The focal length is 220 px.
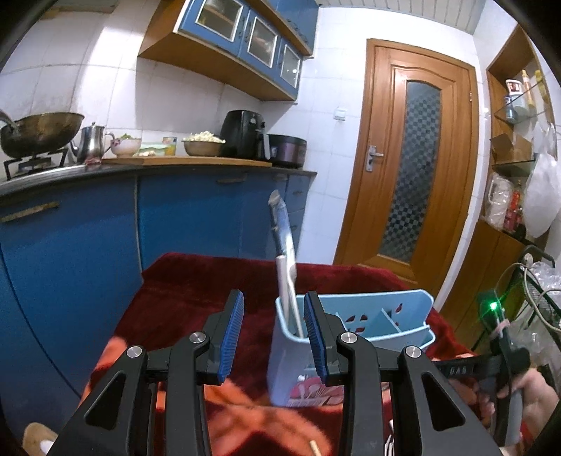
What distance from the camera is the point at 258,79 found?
0.992 m

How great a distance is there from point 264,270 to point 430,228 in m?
1.292

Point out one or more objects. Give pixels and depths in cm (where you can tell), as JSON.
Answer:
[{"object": "light blue utensil holder", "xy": [368, 337]}, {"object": "flat metal knife", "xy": [282, 232], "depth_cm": 21.4}, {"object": "red cloth", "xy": [196, 281], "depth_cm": 36.7}, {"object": "wooden door", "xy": [414, 168], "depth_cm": 114.5}]

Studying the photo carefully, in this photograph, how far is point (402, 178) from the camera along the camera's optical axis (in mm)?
1201

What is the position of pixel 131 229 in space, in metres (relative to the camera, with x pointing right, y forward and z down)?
(-0.359, 0.453, -0.026)

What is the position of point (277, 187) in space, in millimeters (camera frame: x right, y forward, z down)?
(7, 1076, -269)

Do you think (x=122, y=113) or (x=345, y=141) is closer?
(x=122, y=113)

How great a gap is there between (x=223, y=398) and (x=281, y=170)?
97.6cm

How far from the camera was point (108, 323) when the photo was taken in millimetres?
426

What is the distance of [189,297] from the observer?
0.319m

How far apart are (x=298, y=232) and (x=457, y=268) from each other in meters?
1.200

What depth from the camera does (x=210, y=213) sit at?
27.82 inches

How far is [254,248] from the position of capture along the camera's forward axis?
3.463ft

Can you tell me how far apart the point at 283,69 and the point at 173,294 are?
1418mm

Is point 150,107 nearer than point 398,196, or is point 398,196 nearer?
point 150,107

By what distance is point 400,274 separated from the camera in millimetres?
1348

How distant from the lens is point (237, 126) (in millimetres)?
1001

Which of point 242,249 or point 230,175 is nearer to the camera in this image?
point 230,175
